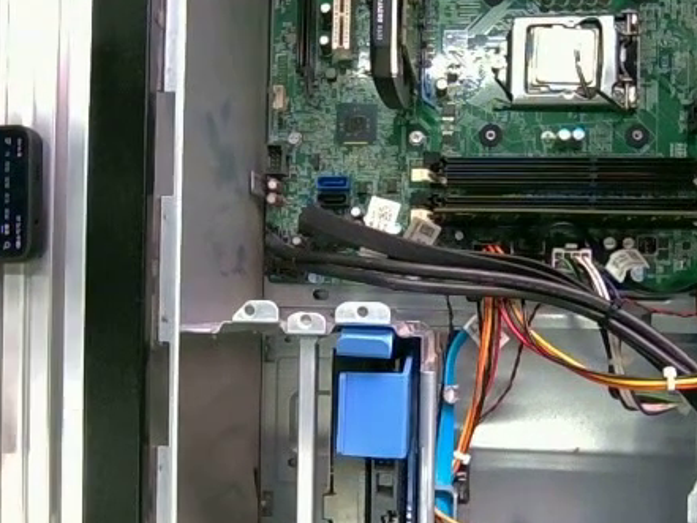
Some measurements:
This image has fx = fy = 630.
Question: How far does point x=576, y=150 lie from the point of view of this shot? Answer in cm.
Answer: 32.1 centimetres

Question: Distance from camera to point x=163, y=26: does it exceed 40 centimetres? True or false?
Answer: False

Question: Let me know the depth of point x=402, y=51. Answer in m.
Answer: 0.280 metres

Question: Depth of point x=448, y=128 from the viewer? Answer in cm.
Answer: 33.4 centimetres

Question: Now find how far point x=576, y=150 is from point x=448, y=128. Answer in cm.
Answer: 6.7 centimetres

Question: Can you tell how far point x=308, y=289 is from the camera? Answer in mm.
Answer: 349 millimetres

